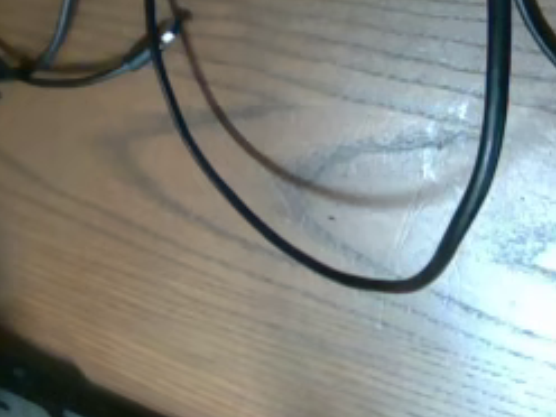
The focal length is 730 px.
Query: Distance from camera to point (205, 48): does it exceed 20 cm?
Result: yes
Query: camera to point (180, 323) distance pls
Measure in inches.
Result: Maybe 15.3 in.
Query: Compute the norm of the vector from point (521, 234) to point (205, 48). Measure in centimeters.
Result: About 14.8 cm.
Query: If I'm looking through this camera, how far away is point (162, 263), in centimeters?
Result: About 37.6 cm from the camera.
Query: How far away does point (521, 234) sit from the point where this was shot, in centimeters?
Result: It's roughly 27.8 cm from the lens.
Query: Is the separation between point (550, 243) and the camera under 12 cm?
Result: no
